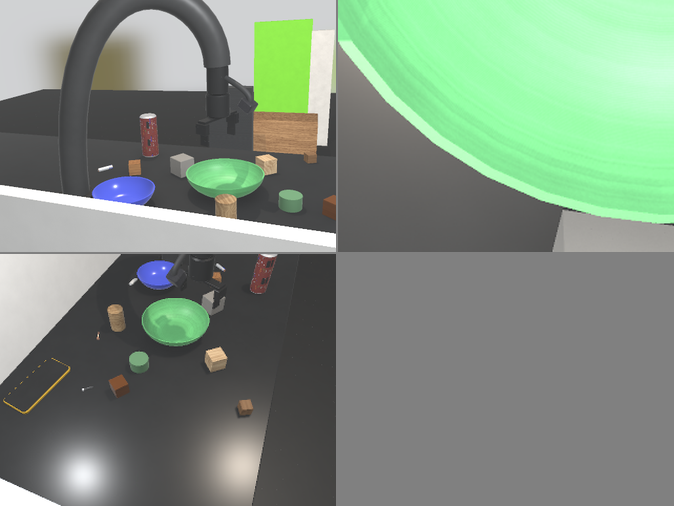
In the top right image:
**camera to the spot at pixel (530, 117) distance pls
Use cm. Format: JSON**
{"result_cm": 20.3}

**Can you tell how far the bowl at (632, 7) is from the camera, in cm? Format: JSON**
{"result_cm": 21.0}

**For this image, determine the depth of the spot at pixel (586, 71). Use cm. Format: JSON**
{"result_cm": 21.0}

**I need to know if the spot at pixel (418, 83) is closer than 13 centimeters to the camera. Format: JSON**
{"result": false}

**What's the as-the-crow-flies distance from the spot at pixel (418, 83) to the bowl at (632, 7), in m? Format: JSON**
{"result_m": 0.067}

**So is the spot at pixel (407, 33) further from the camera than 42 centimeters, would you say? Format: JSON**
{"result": false}

